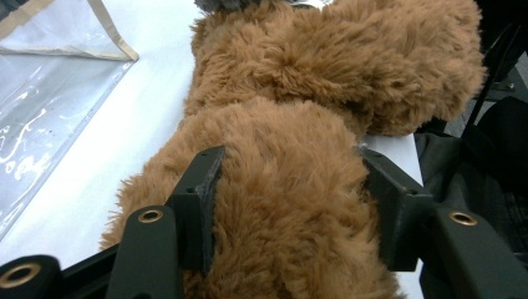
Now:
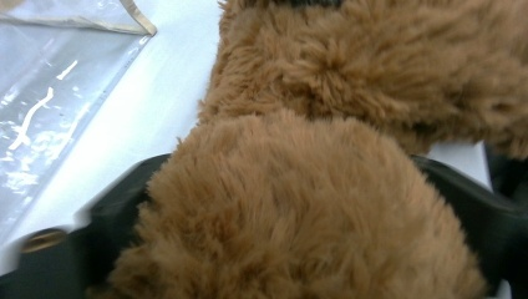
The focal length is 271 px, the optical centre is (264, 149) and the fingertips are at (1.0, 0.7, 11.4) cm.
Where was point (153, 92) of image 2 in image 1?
[140, 107]
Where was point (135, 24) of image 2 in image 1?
[119, 51]
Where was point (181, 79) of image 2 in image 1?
[162, 97]
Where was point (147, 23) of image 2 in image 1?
[130, 50]
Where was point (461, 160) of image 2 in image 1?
[397, 151]
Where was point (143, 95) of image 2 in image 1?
[128, 112]
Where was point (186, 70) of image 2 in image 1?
[166, 89]
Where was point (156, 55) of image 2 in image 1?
[138, 78]
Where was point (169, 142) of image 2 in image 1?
[155, 148]
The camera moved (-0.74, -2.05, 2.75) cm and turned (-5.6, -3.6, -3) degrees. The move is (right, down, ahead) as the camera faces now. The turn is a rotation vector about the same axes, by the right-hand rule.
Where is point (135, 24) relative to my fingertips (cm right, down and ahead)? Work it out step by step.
Same point in image 1: (119, 51)
Lens distortion: small
With the camera's turn undone = (119, 51) rotated by (5.6, 3.6, 3) degrees = (141, 16)
Disparity in y = 16 − 24 = -8 px, too small to triangulate
Depth by eye ≈ 28.2 cm
Right of the camera ≈ -13.6 cm
Down from the camera ≈ -13.2 cm
Offset = (right, down, depth) − fingertips = (-13.6, -13.2, 28.2) − (1.0, 0.7, 11.4) = (-14.6, -13.9, 16.8) cm
Between the fingers? no
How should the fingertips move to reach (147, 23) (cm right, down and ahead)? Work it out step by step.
Same point in image 1: (130, 50)
Lens distortion: small
With the camera's turn undone = (130, 50) rotated by (5.6, 3.6, 3) degrees = (151, 15)
Disparity in y = 15 − 23 = -8 px, too small to triangulate
Depth by eye ≈ 27.3 cm
Right of the camera ≈ -11.9 cm
Down from the camera ≈ -12.9 cm
Offset = (right, down, depth) − fingertips = (-11.9, -12.9, 27.3) − (1.0, 0.7, 11.4) = (-12.9, -13.6, 15.9) cm
Between the fingers? no
